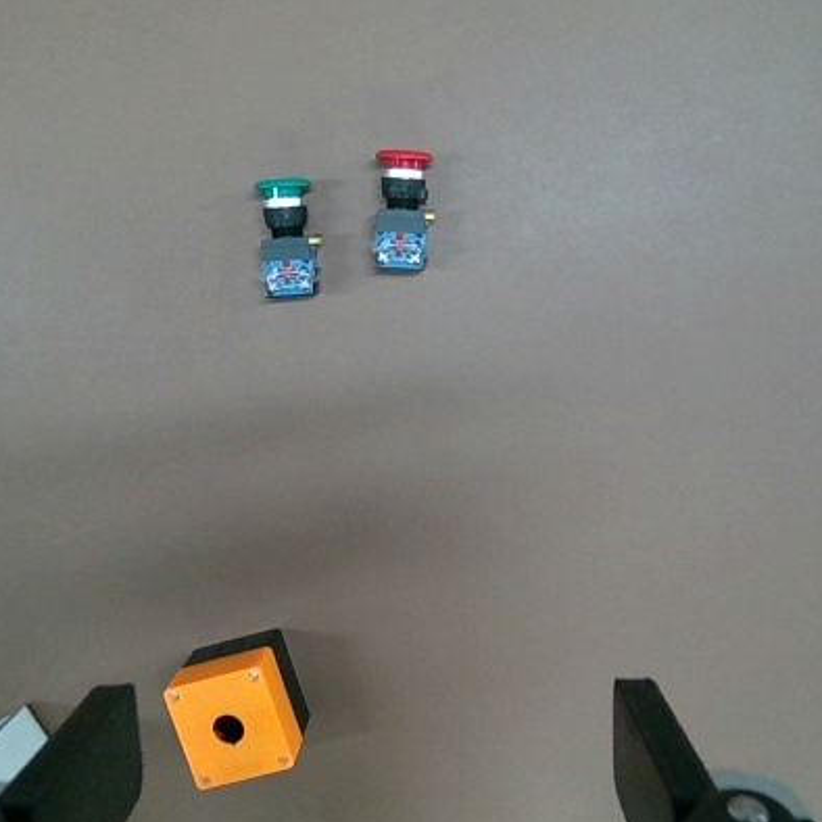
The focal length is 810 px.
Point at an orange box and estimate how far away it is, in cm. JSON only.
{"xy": [238, 710], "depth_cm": 55.0}
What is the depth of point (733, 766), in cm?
60.7
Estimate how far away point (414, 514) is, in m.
0.59
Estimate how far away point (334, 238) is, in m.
0.56
